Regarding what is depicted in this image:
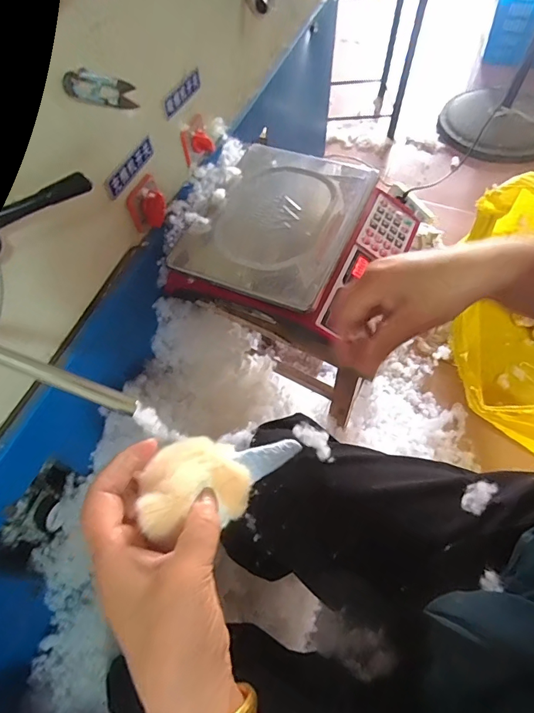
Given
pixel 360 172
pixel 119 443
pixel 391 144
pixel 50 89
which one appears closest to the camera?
pixel 50 89

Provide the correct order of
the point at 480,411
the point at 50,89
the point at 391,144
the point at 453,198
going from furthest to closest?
the point at 391,144
the point at 453,198
the point at 480,411
the point at 50,89

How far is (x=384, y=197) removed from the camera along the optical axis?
692 millimetres

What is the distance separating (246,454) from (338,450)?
0.194 metres

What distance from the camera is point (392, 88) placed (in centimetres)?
151.4

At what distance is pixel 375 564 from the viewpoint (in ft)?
1.298

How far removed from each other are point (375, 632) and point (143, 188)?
578 mm

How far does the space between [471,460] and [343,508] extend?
67.2cm

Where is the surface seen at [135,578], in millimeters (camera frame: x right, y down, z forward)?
(-69, 117, 223)

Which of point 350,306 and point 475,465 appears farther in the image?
point 475,465

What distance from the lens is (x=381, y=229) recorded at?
673 millimetres

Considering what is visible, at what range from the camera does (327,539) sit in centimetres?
41.1

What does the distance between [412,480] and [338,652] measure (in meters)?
0.189

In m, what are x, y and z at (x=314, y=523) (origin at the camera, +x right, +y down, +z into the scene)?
(0.046, 0.163, 0.416)

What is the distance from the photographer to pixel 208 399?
67.8 cm

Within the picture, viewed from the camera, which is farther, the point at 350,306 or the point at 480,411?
the point at 480,411

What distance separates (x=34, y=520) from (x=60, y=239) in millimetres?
406

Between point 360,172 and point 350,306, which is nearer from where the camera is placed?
point 350,306

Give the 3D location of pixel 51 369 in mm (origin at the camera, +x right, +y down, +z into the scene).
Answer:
(-147, 9, 289)

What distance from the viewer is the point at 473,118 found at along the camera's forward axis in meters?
1.514

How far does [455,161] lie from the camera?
1493 millimetres

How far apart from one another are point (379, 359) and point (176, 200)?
1.446 ft

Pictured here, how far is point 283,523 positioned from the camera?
1.384 ft
